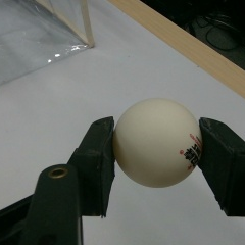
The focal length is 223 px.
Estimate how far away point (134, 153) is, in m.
0.083
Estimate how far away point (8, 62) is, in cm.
32.6
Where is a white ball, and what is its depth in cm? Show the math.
Pixel: (157, 141)
Edges: (113, 143), (202, 143)
Size in the image = 202 − 113 = 89 px
Physical size ≈ 3.5 cm
Depth = focal length × physical size ÷ size in the image = 223 × 3.5 ÷ 89 = 8.8 cm
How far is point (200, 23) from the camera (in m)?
1.682
